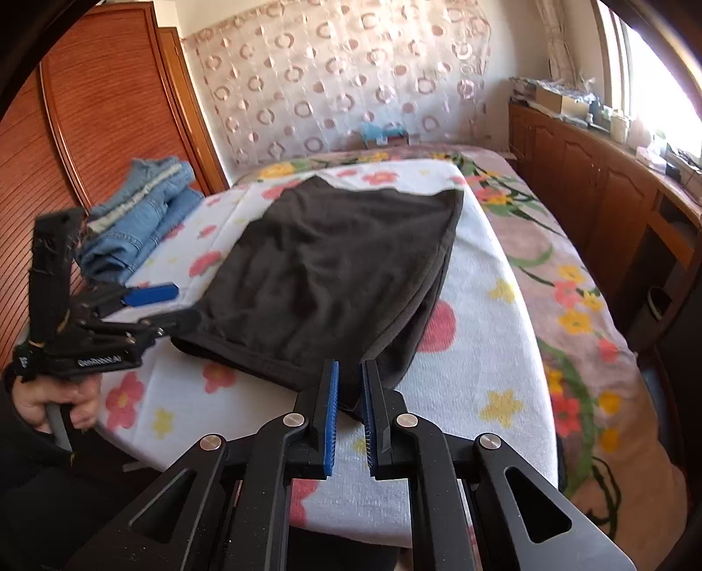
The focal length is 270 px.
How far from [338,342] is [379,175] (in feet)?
1.08

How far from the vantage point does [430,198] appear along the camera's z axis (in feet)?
1.04

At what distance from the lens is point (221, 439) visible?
0.223ft

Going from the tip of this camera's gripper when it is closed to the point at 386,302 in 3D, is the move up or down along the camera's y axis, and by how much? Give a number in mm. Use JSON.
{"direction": "up", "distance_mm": 37}

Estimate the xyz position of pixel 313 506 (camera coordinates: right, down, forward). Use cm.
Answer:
(-1.9, 11.1, 12.2)

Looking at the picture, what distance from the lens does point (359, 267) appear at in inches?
9.54

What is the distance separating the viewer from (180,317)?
0.18 meters

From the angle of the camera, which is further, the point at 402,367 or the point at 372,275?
the point at 372,275

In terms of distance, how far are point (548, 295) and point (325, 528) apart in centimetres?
60.1

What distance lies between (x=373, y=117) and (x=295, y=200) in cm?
186.5

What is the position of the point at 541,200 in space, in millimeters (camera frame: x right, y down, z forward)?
(1222, -643, 1330)

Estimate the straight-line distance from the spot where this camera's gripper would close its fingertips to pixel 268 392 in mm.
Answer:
80

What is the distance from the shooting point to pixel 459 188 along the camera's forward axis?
341 millimetres

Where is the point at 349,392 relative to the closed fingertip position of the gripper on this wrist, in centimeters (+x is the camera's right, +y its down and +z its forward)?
(0.1, 1.6, 2.7)

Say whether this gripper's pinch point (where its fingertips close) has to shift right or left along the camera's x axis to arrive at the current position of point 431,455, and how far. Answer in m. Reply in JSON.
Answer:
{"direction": "right", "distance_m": 0.021}

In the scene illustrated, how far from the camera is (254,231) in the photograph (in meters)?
0.31

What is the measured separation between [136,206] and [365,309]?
441 millimetres

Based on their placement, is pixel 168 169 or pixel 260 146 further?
pixel 260 146

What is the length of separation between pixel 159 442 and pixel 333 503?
0.15 metres

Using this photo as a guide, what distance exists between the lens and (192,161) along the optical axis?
117.0 centimetres

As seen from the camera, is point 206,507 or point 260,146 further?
point 260,146

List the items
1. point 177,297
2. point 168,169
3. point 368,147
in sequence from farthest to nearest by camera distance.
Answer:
point 368,147, point 168,169, point 177,297

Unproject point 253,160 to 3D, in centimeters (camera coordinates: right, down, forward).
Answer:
(-81.0, -123.8, 209.3)

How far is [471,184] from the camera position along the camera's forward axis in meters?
0.90

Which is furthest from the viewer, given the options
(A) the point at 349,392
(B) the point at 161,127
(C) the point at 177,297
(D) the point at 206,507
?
(B) the point at 161,127

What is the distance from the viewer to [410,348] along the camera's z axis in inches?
6.96

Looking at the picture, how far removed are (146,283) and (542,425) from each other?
0.47 meters
